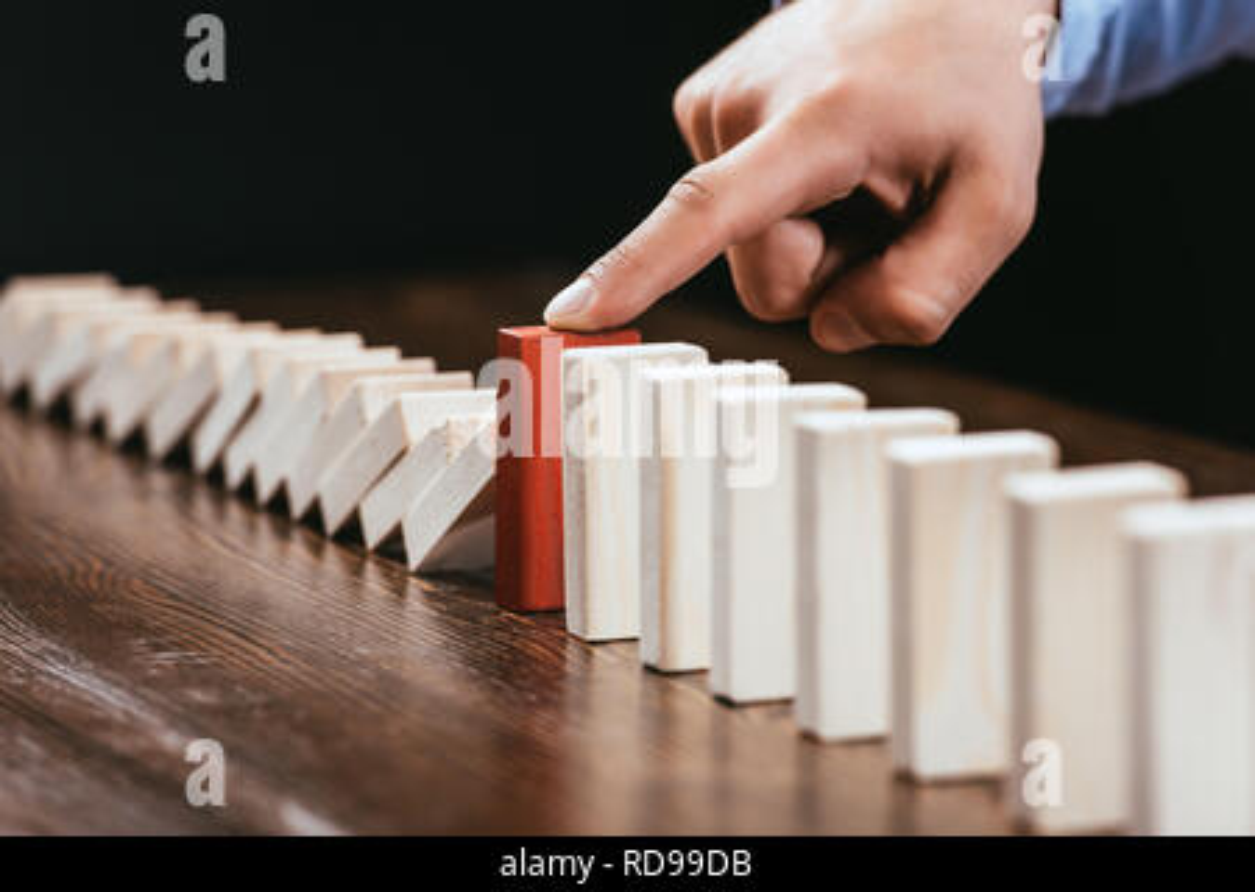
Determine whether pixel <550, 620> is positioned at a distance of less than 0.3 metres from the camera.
no
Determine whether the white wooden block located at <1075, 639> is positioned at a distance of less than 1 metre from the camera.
yes
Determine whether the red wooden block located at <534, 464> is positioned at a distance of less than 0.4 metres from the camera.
no
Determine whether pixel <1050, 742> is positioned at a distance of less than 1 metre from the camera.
yes
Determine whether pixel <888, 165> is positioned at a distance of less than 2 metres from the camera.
yes
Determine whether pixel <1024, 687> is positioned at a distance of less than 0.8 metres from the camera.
yes
